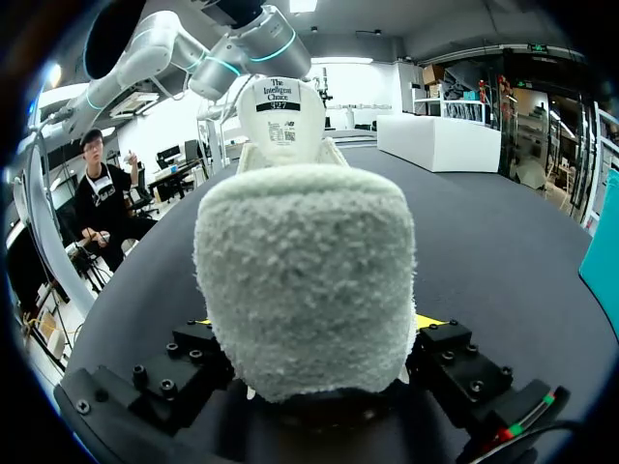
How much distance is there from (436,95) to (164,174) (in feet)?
15.881

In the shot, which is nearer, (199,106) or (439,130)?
(439,130)

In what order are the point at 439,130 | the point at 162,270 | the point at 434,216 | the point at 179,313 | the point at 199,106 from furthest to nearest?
1. the point at 199,106
2. the point at 439,130
3. the point at 434,216
4. the point at 162,270
5. the point at 179,313

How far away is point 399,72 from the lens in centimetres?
338.7

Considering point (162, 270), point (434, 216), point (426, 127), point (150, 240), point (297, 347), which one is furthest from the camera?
point (426, 127)

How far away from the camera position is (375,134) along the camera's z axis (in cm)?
148.0

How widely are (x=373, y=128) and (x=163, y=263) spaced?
12.408ft

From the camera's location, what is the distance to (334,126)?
357.2 cm

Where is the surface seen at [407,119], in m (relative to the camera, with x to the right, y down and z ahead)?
(0.239, -0.336, 0.470)

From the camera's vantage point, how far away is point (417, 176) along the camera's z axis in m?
0.413

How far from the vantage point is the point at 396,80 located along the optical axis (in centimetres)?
349.3

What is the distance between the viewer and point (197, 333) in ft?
0.212

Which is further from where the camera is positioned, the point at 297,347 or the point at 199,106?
the point at 199,106

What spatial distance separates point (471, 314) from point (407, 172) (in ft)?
1.308

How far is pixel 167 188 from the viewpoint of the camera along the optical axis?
11.548 feet

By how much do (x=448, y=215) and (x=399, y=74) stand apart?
525.9 cm

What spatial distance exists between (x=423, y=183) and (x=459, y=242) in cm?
21.8

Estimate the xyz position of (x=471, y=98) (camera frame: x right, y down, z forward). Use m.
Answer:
(2.396, -2.262, 2.019)

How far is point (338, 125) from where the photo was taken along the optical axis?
11.719 ft

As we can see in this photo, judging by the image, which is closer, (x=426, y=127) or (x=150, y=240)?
(x=150, y=240)

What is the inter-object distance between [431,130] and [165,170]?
217.0 centimetres

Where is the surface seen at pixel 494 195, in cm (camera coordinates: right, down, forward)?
(35.7, -8.8, 30.5)

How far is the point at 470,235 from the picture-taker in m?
0.206
